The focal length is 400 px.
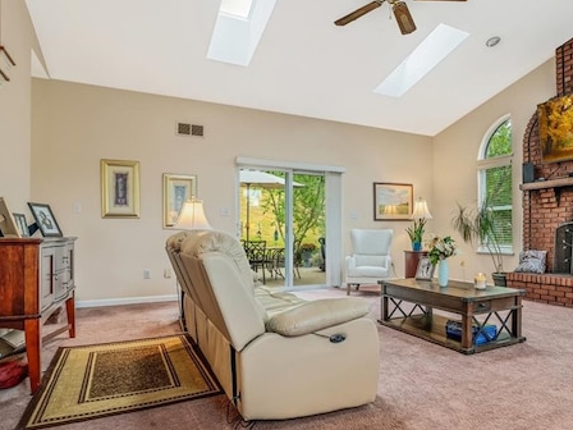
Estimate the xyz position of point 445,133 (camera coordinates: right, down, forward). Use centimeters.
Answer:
(296, -150, 713)

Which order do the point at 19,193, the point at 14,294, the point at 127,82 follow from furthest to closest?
the point at 127,82 > the point at 19,193 > the point at 14,294

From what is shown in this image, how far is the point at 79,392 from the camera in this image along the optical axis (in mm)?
2474

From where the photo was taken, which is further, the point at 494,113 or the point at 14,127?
the point at 494,113

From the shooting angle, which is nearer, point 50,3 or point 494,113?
point 50,3

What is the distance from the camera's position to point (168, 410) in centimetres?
217

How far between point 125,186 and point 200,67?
180 centimetres

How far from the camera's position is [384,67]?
5349 mm

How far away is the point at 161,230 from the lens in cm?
563

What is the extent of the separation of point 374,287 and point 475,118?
334 centimetres

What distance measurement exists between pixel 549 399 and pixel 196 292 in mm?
2131

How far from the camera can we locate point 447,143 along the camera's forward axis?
709cm

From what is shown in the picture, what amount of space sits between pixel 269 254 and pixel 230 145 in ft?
5.92

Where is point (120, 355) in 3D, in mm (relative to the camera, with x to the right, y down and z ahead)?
(-1246, 1078, 3168)

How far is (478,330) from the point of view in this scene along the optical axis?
2.98m

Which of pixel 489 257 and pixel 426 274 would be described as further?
pixel 489 257

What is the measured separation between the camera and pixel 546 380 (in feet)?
7.46

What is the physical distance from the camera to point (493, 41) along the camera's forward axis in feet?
16.1

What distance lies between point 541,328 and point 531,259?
2.06m

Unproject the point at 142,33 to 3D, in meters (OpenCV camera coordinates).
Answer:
(-1.51, -1.93, 4.60)

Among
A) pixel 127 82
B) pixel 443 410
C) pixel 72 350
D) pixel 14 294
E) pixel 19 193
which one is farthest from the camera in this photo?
pixel 127 82

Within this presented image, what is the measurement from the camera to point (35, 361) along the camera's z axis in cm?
245

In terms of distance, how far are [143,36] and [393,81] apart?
11.3 feet
